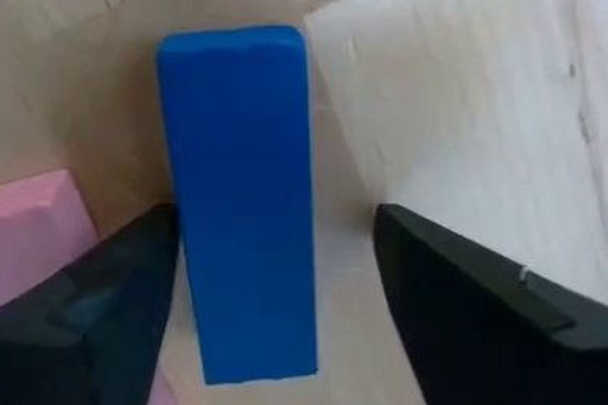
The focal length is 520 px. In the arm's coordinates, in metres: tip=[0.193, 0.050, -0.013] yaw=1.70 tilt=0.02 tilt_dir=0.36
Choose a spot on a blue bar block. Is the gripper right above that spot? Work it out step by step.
Blue bar block: pixel (235, 192)
Spot straight below the gripper: (279, 231)
Error right in the picture ≈ -0.009 m
Error up in the picture ≈ 0.017 m
Picture right, in the arm's axes = (cos(yaw), sin(yaw)) = (cos(1.70), sin(1.70)) = (-0.129, 0.992)
Picture up, in the arm's axes = (-sin(yaw), cos(yaw)) = (-0.992, -0.129)
Move = error right × picture right + error up × picture up = -0.009 × (-0.129, 0.992) + 0.017 × (-0.992, -0.129) = (-0.016, -0.011) m
New position = tip + move = (0.193, 0.050) + (-0.016, -0.011) = (0.177, 0.039) m
Length of the move = √((-0.016)² + (-0.011)²) = 0.019 m
Lined up (within 0.02 m)? 0.019 < 0.02, so yes
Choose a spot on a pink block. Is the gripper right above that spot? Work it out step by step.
Pink block: pixel (10, 242)
Spot straight below the gripper: (279, 231)
Error right in the picture ≈ -0.050 m
Error up in the picture ≈ 0.006 m (measured parallel to the ground, though from here the point appears below the landing spot)
Picture right, in the arm's axes = (cos(yaw), sin(yaw)) = (cos(1.70), sin(1.70)) = (-0.129, 0.992)
Picture up, in the arm's axes = (-sin(yaw), cos(yaw)) = (-0.992, -0.129)
Move = error right × picture right + error up × picture up = -0.050 × (-0.129, 0.992) + 0.006 × (-0.992, -0.129) = (0.000, -0.050) m
New position = tip + move = (0.193, 0.050) + (0.000, -0.050) = (0.193, 0.000) m
Length of the move = √(0.000² + (-0.050)²) = 0.050 m
Lined up (within 0.02 m)? 0.050 ≥ 0.02, so no
